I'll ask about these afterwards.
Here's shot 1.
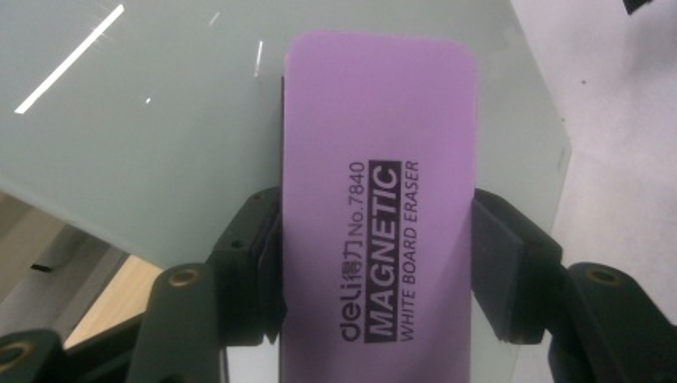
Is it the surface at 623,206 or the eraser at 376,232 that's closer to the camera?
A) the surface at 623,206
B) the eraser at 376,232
B) the eraser at 376,232
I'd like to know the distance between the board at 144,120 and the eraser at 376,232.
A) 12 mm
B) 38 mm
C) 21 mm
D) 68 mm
D) 68 mm
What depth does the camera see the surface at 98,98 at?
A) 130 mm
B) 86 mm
B) 86 mm
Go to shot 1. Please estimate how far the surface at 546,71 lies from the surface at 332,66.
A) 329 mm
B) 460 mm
A) 329 mm
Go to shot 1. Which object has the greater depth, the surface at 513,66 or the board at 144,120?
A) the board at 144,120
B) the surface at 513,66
B) the surface at 513,66
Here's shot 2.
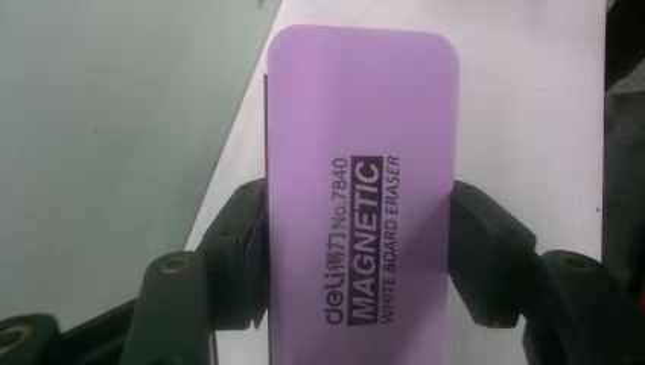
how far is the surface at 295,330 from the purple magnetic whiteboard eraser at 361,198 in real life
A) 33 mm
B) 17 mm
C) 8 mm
A) 33 mm
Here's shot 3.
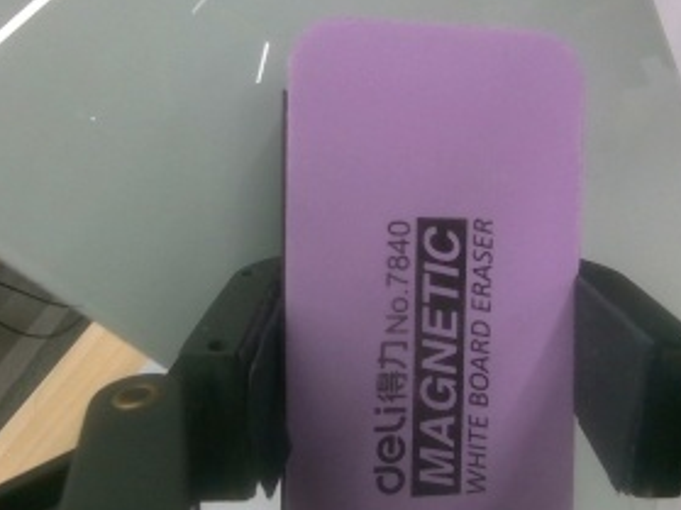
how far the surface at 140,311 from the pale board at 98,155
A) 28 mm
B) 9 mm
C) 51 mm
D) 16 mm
A) 28 mm
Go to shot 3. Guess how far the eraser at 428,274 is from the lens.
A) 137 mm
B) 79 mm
B) 79 mm
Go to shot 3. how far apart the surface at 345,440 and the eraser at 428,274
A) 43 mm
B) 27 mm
B) 27 mm
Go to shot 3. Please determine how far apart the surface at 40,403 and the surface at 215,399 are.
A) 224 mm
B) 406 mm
B) 406 mm
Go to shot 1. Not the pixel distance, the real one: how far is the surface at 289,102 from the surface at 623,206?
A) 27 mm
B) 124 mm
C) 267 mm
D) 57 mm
C) 267 mm
